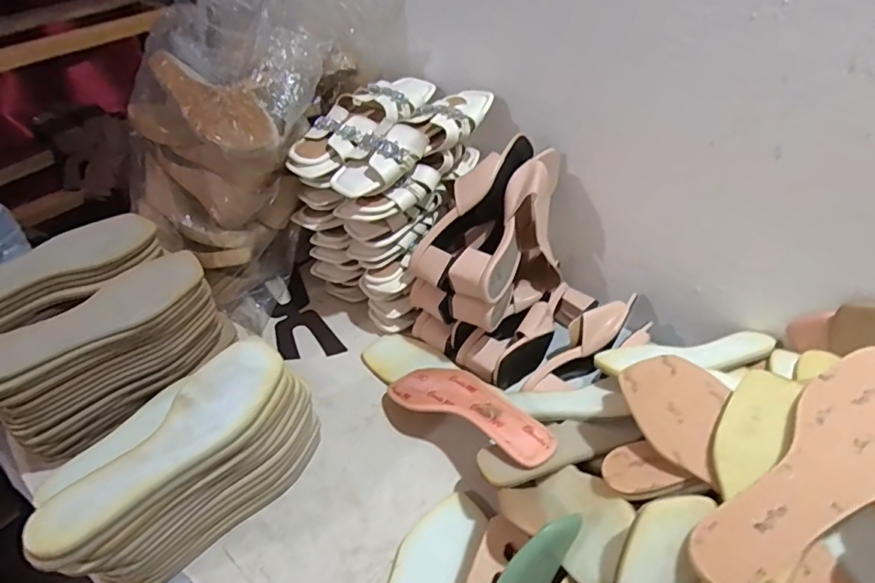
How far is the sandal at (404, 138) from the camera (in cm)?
67.1
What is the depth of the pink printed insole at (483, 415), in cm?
61.3
